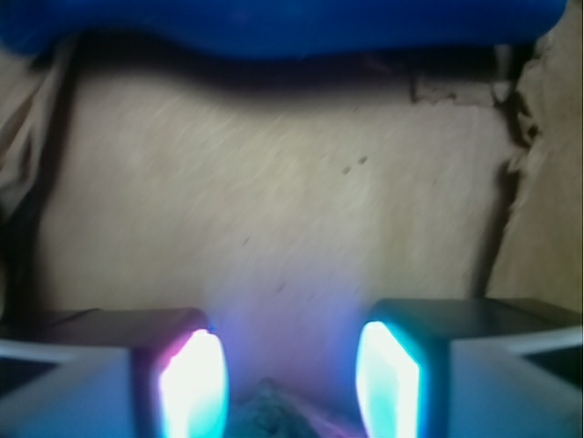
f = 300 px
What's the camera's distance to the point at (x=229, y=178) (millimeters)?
64 millimeters
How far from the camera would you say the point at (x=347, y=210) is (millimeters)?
66 millimeters
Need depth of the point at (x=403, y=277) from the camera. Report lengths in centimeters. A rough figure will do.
7 centimeters
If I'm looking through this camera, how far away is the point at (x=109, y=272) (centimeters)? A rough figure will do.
6 centimeters
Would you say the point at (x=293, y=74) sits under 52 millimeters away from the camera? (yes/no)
no
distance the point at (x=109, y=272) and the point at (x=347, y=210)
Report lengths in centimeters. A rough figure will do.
5 centimeters
